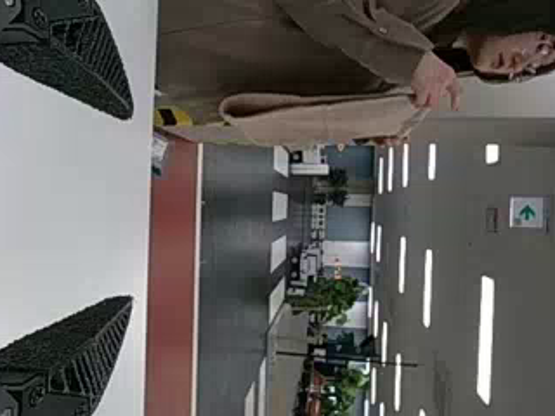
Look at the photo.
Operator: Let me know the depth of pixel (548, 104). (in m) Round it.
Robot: 1.86
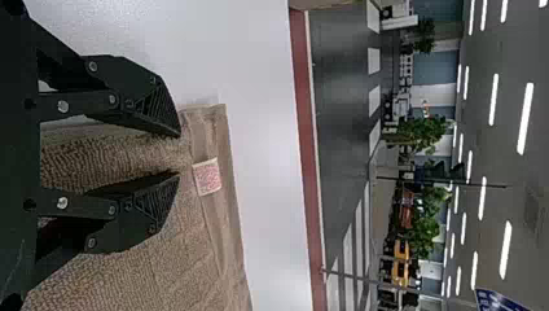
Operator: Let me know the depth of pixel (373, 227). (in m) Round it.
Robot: 6.87
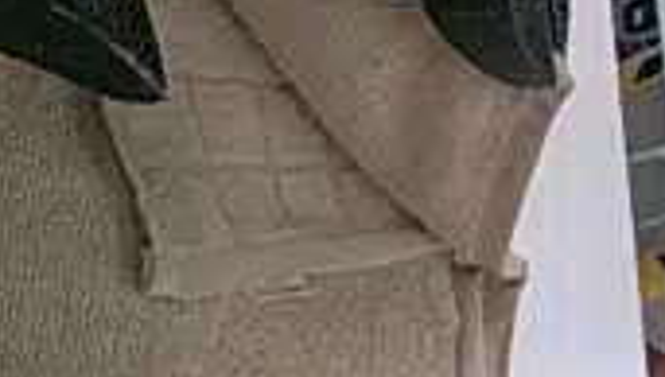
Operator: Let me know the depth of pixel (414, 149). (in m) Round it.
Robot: 0.31
